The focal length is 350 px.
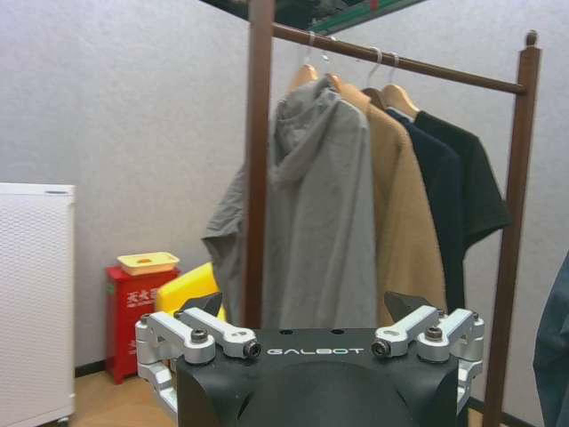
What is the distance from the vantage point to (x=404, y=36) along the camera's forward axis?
2061mm

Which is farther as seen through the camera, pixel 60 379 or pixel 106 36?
pixel 106 36

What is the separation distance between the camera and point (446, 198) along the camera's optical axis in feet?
1.893

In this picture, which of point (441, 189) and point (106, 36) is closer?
point (441, 189)

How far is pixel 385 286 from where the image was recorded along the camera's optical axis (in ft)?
1.698

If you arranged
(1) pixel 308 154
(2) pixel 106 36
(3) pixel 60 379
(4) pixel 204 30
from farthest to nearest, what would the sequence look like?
(4) pixel 204 30
(2) pixel 106 36
(3) pixel 60 379
(1) pixel 308 154

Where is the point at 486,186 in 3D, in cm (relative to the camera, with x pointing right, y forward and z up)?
(32.8, 56.9, 5.3)

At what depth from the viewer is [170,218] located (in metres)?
2.132

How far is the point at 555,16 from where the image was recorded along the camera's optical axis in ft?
5.026

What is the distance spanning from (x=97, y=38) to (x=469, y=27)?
6.283 ft

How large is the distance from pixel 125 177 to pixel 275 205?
1516 millimetres

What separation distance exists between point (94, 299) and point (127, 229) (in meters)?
0.416

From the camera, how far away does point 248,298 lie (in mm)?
664

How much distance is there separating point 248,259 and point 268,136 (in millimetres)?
231

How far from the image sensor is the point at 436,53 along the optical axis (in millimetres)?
1920

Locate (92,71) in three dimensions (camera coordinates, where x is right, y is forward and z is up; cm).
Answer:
(-99.2, 177.7, 75.4)

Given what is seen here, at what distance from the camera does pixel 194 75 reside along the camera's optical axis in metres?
2.139

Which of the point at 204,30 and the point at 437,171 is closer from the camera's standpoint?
the point at 437,171

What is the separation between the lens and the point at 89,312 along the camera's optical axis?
74.04 inches

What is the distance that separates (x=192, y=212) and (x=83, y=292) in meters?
0.751

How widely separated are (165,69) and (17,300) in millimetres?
1404

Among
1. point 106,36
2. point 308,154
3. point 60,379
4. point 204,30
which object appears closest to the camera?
point 308,154

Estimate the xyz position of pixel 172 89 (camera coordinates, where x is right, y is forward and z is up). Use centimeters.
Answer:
(-67.1, 206.1, 76.5)
